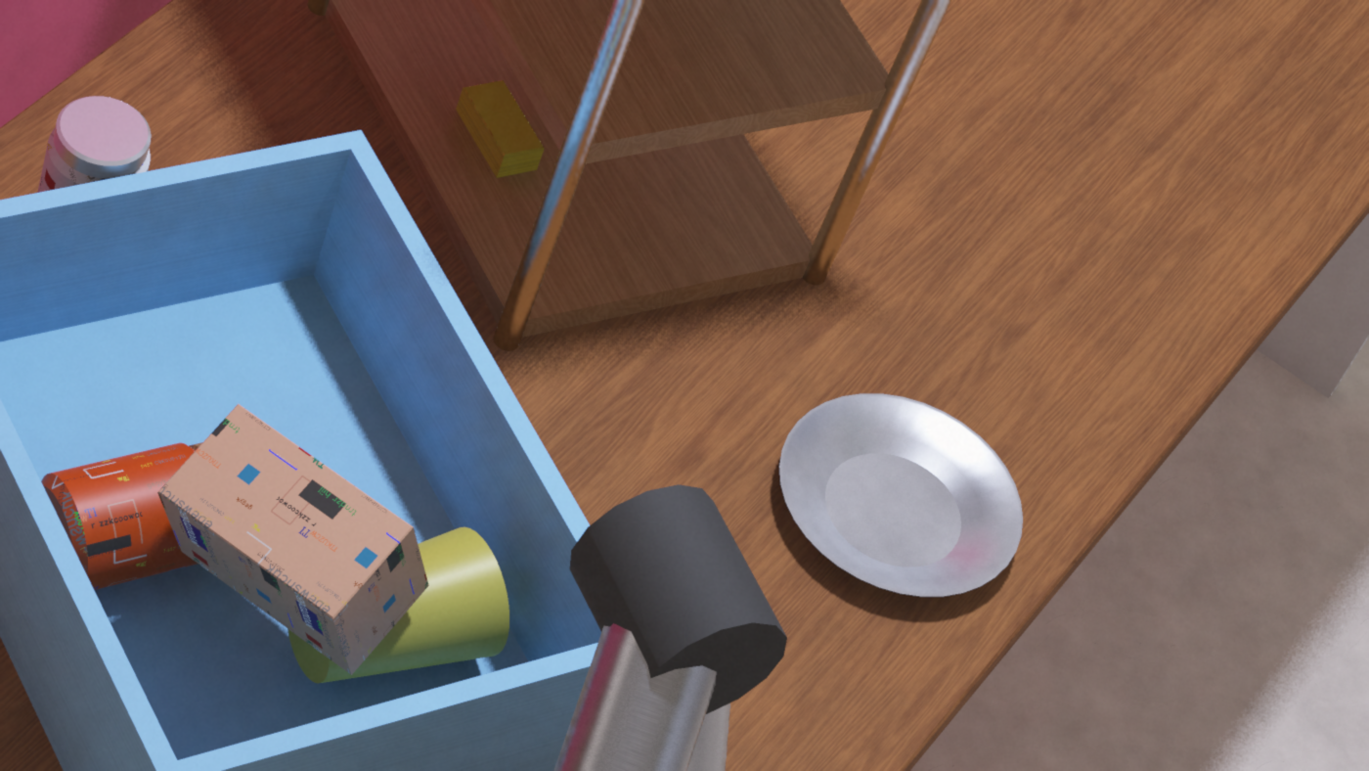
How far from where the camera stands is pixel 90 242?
217.2 cm

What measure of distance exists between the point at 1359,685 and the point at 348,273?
1321 mm

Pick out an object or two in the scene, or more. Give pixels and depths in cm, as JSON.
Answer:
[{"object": "block", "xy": [500, 128], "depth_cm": 238.2}]

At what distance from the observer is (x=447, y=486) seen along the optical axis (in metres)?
2.206

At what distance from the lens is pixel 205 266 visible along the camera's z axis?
2.247 m

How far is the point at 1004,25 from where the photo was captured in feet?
8.673

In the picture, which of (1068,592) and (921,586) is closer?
(921,586)

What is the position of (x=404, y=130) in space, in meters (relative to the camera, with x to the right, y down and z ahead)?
(-0.182, -0.166, 2.391)

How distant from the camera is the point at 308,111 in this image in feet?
7.882

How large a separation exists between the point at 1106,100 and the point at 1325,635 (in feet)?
2.731

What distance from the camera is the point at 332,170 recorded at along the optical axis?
7.322 feet

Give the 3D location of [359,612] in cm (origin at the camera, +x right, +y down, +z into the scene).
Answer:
(-17.7, 12.3, 199.8)

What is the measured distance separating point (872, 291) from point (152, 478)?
1.858 ft

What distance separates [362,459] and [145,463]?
174 millimetres

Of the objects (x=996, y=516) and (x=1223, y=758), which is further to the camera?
(x=1223, y=758)

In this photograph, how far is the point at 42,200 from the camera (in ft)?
6.990

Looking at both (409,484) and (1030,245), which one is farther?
(1030,245)

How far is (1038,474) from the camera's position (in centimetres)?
237.2
